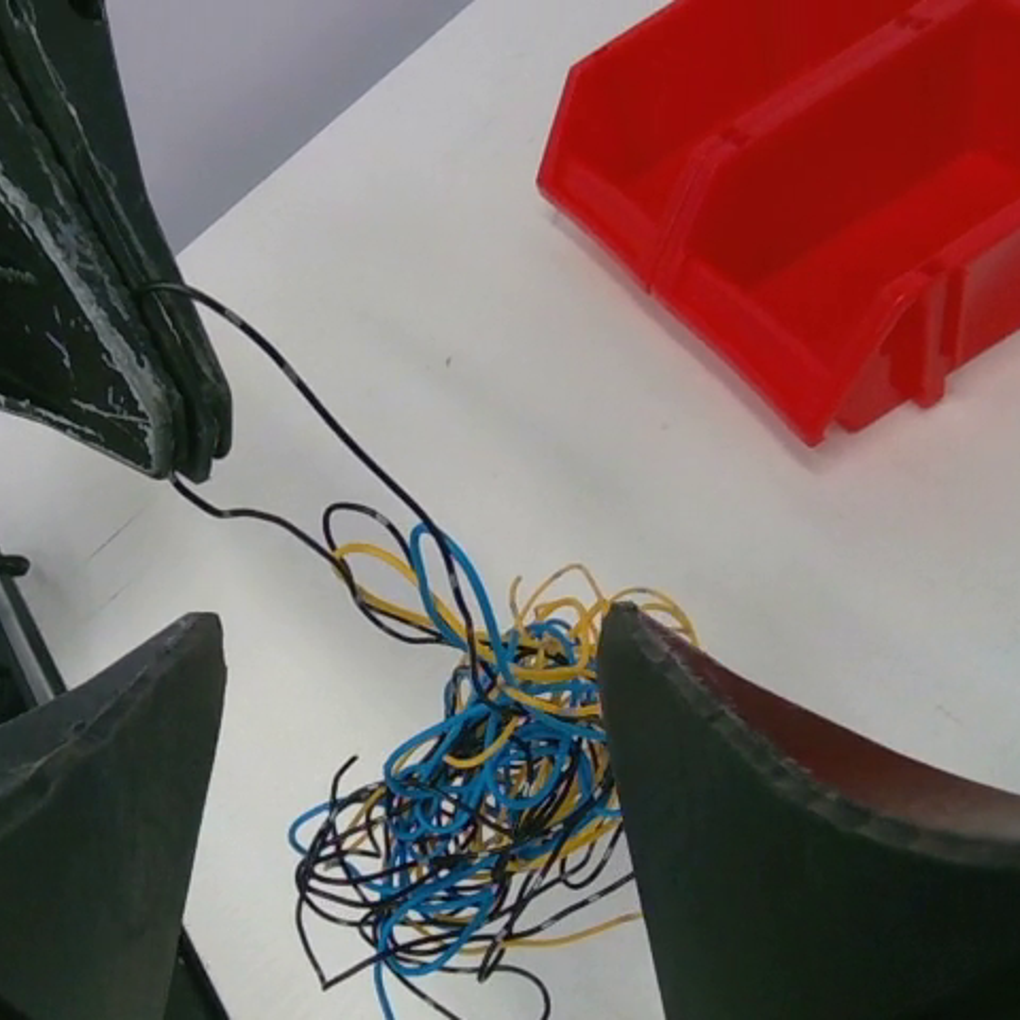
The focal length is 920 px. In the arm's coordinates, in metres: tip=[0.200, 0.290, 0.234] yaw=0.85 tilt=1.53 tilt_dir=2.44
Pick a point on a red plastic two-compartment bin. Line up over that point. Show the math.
Red plastic two-compartment bin: pixel (863, 171)
Going straight down, the gripper lands at: (679, 927)
Gap right in the picture ~ 0.144 m
Gap up in the picture ~ 0.305 m
Picture right, in the arm's axes = (cos(yaw), sin(yaw)) = (cos(0.85), sin(0.85)) = (0.660, 0.751)
Picture up, in the arm's axes = (-sin(yaw), cos(yaw)) = (-0.751, 0.660)
Move = gap right * picture right + gap up * picture up = 0.144 * (0.660, 0.751) + 0.305 * (-0.751, 0.660) = (-0.134, 0.309) m
Goal = tip + move = (0.200, 0.290) + (-0.134, 0.309) = (0.066, 0.599) m
Distance to move = sqrt((-0.134)**2 + 0.309**2) = 0.337 m
Lined up before the move (within 0.02 m)? 0.337 >= 0.02, so no
